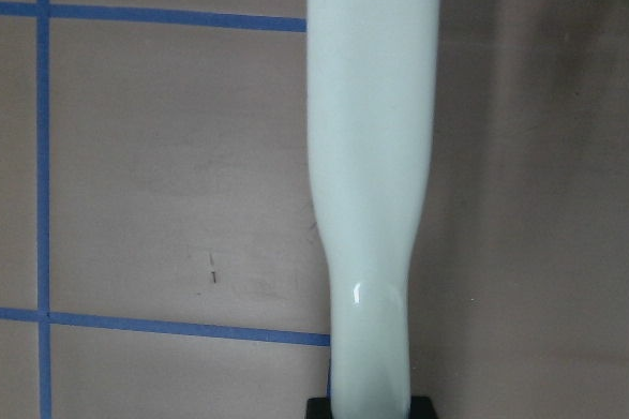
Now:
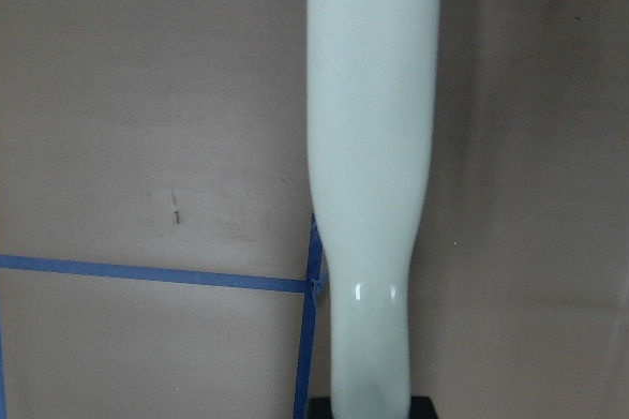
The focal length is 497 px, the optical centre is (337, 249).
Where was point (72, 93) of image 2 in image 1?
[124, 169]
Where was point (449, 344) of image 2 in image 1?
[470, 396]
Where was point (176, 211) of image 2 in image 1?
[213, 271]
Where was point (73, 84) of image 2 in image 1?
[125, 160]
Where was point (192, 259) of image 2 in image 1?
[227, 316]
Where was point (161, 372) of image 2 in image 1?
out of view
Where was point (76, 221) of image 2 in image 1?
[123, 281]
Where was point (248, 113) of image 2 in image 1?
[278, 183]
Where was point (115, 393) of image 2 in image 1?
out of view
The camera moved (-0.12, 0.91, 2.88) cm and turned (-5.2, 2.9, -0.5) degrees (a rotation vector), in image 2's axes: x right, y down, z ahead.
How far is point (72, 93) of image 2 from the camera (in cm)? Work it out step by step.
Match in image 1: (124, 169)
Lens distortion: small
Without the rotation = (124, 169) rotated by (5.2, -2.9, 0.5) degrees = (90, 117)
Shift in y = 117 - 93 = 24 px
Pixels from centre = 117 - 249 = -132 px
Depth = (focal length · move down - pixels from centre · move ahead) / shift = (497 · 0.91 - (-132) · 2.88) / 24 = (452.27 - (-380.16)) / 24 = 832.43 / 24 = 34.7 cm
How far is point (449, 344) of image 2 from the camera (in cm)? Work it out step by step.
Match in image 1: (470, 396)
Lens distortion: small
Without the rotation = (470, 396) rotated by (5.2, -2.9, 0.5) degrees = (440, 348)
Shift in x = 440 - 449 = -9 px, too small to triangulate
Estimated depth ≈ 38.7 cm
